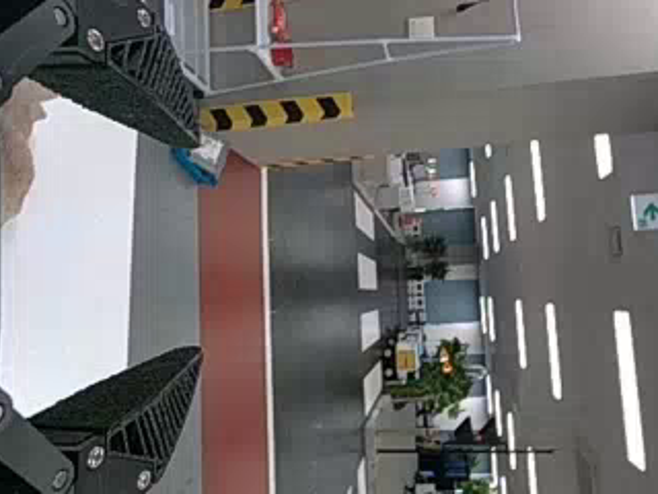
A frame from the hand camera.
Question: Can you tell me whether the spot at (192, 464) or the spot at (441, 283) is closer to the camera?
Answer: The spot at (192, 464) sits closer.

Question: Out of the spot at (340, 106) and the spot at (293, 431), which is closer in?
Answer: The spot at (340, 106) is closer to the camera.

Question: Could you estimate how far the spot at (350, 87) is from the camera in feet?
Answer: 7.2 ft.

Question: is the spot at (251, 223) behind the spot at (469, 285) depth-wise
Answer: no

